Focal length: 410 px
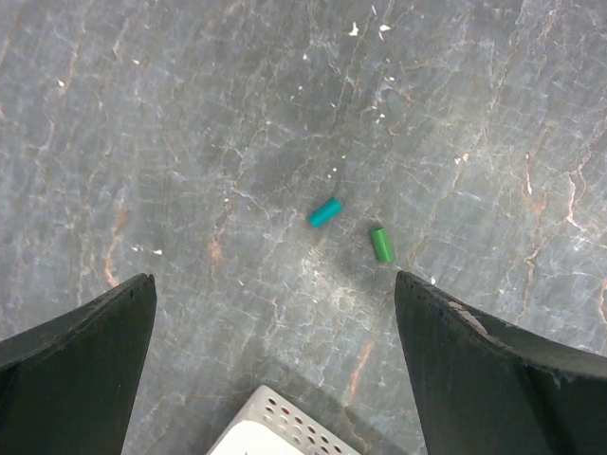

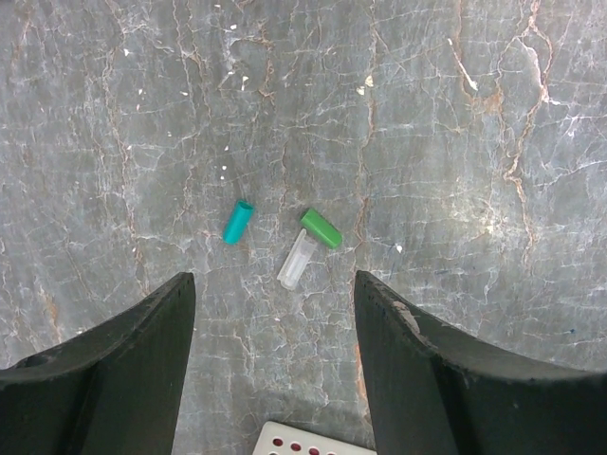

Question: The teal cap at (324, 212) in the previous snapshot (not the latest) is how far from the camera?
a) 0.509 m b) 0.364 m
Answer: b) 0.364 m

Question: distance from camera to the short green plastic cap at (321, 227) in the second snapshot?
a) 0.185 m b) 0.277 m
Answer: b) 0.277 m

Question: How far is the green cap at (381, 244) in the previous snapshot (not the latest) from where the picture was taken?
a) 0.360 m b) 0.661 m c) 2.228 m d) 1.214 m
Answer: a) 0.360 m

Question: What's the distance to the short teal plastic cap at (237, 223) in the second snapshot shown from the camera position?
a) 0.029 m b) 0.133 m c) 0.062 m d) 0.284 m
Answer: d) 0.284 m

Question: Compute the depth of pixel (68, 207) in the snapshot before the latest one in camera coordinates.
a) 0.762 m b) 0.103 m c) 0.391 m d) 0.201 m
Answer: c) 0.391 m

